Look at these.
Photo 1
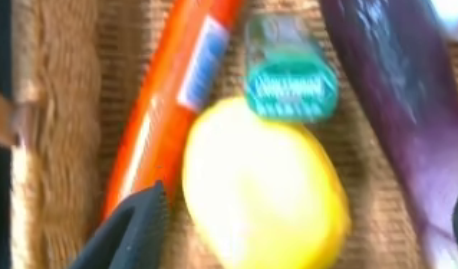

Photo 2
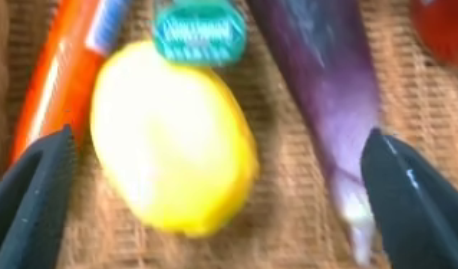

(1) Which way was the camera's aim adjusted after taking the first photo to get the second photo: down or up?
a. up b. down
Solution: b
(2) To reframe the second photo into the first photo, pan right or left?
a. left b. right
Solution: a
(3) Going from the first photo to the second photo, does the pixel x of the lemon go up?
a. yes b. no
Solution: b
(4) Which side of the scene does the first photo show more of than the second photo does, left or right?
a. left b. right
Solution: a
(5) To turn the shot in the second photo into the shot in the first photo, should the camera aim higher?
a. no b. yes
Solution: b
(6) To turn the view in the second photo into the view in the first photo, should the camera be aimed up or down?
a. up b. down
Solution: a
